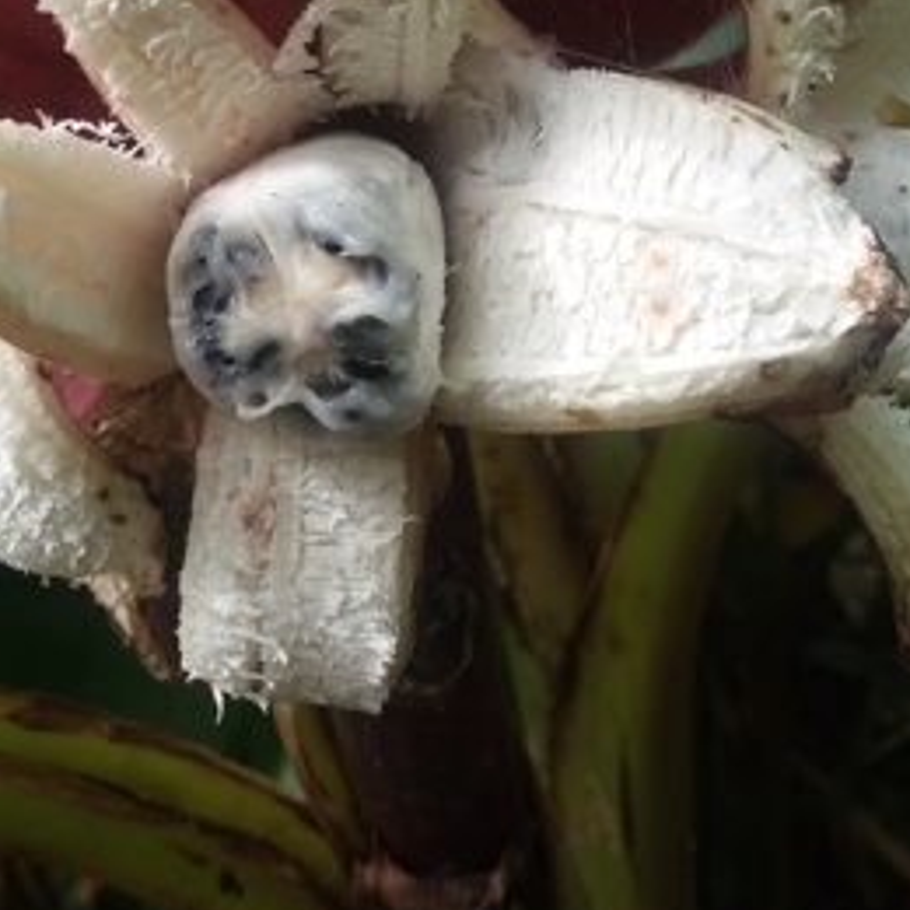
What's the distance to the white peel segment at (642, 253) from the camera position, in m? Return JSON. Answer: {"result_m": 0.261}
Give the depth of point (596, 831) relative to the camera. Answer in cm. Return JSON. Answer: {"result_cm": 36.0}
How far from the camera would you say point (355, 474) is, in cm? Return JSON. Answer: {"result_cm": 26.9}
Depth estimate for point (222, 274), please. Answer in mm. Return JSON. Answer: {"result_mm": 266}
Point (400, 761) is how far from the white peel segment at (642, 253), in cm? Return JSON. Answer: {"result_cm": 8.5}
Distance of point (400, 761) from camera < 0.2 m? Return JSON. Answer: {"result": false}
